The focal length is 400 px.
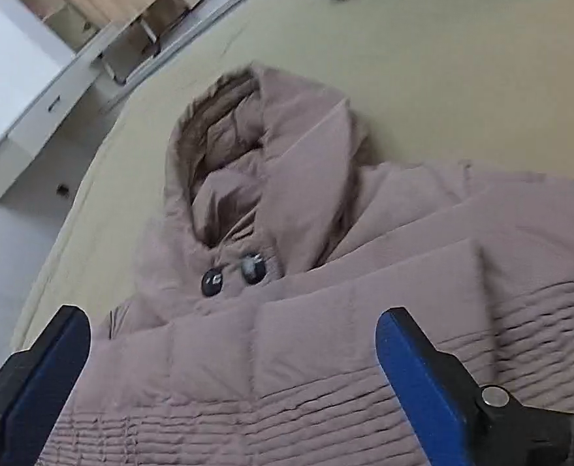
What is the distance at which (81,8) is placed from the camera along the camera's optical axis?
2.42 m

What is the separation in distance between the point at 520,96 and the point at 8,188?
2204 millimetres

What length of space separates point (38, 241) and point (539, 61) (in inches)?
91.79

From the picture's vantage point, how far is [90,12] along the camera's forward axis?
8.059 feet

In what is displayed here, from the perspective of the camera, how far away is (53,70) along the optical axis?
6.770 ft

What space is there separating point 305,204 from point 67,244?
730 millimetres

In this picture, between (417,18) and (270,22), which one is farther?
(270,22)

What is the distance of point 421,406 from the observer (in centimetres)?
9.0

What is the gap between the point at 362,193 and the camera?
32.5 cm

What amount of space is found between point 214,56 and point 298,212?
2.894 feet

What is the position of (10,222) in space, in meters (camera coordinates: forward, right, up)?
(1.841, -1.504, 0.038)

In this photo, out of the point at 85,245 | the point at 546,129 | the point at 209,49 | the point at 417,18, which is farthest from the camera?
the point at 209,49

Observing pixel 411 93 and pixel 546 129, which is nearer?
pixel 546 129

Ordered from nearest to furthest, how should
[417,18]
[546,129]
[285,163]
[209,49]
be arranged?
[546,129]
[285,163]
[417,18]
[209,49]

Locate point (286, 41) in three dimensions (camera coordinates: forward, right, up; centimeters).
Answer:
(74.3, 0.7, 38.0)

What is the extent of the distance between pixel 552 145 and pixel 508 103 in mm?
71

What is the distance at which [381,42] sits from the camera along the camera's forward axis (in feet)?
1.68

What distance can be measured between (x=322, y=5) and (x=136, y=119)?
67.5 centimetres

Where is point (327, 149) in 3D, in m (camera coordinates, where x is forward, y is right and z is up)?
(0.347, 0.036, 0.073)

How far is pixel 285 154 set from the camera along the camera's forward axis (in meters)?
0.38

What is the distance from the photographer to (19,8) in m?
1.89

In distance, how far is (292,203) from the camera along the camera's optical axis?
0.34m

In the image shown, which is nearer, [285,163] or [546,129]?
[546,129]
